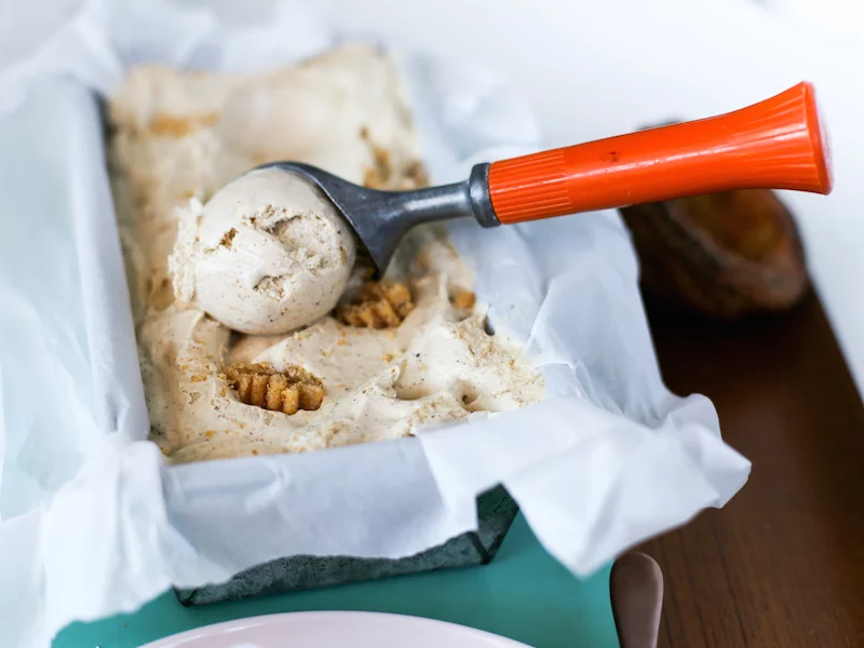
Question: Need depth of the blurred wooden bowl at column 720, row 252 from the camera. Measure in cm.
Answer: 50.1 cm.

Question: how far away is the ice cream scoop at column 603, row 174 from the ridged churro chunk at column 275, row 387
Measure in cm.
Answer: 12.2 cm.

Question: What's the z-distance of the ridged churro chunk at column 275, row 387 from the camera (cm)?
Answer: 40.0 cm.

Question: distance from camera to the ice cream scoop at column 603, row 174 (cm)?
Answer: 39.8 cm.

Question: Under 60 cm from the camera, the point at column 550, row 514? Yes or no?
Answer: Yes.

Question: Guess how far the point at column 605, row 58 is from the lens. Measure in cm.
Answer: 62.1 cm.

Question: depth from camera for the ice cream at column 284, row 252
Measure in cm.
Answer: 41.3 cm.

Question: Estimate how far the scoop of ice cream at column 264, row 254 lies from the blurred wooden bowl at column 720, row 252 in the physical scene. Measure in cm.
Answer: 19.4 cm.

